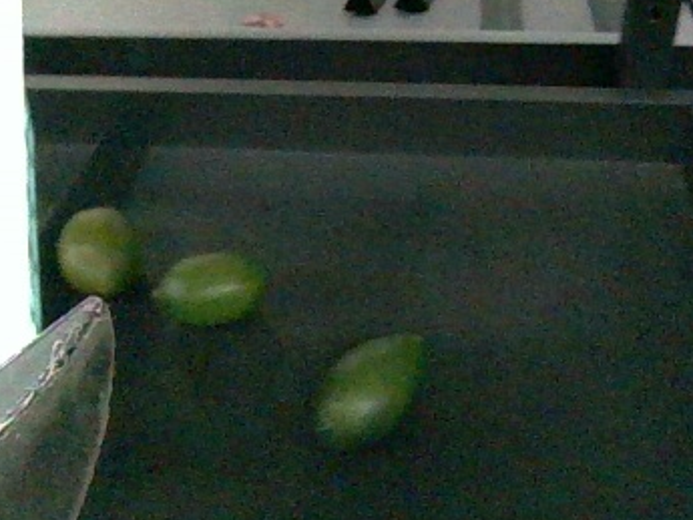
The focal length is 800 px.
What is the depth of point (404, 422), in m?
0.581
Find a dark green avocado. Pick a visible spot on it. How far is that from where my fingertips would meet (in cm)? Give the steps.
Where the fingertips would meet: at (436, 333), depth ~ 10.0 cm
Dark green avocado: at (370, 388), depth ~ 54.8 cm
Forward = object depth - fingertip depth = 54.8 - 10.0 = 44.8 cm
Right of the fingertips ~ -1.0 cm
Down from the fingertips ~ 13.9 cm
Distance = sqrt(forward**2 + right**2 + down**2) = sqrt(44.8**2 + (-1.0)**2 + 13.9**2) = 46.9 cm
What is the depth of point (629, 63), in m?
0.796
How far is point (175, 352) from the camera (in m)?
0.594
